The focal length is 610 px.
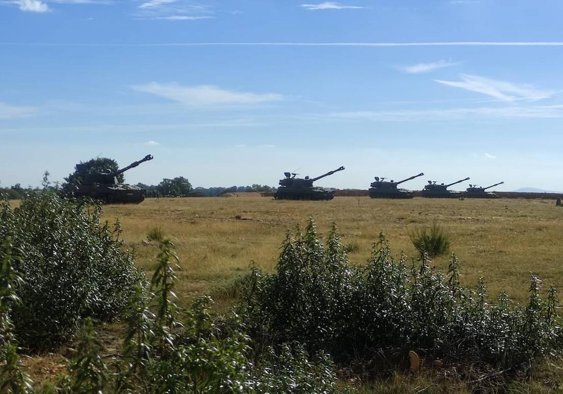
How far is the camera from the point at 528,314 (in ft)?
19.7

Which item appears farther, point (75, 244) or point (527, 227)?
point (527, 227)

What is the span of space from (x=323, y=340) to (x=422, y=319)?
40.9 inches

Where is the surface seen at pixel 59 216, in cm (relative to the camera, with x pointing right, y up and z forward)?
(-256, -23, 698)

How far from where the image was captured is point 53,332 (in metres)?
6.45

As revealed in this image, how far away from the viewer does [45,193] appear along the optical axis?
24.8 ft

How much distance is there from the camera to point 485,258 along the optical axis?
511 inches

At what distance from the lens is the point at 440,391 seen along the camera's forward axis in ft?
17.1

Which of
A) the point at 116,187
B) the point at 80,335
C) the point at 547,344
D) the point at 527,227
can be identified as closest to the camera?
the point at 80,335

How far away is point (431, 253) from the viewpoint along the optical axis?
13.5 meters

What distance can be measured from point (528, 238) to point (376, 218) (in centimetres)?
947

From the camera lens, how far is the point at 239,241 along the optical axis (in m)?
16.4

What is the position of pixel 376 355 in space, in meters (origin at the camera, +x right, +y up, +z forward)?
(0.96, -1.60, 6.14)

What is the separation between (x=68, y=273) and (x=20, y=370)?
3.45m

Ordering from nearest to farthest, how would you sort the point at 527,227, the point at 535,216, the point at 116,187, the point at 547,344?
the point at 547,344
the point at 527,227
the point at 535,216
the point at 116,187

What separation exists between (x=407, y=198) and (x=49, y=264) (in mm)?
52333

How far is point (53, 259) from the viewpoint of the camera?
654 cm

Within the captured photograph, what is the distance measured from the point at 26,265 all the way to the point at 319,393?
371 centimetres

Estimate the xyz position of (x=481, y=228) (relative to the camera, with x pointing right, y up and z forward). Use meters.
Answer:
(6.97, -1.10, 21.12)

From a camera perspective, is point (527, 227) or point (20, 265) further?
point (527, 227)

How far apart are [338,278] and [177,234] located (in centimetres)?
1152

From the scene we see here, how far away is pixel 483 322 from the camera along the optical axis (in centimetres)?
615

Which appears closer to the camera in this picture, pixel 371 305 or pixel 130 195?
pixel 371 305
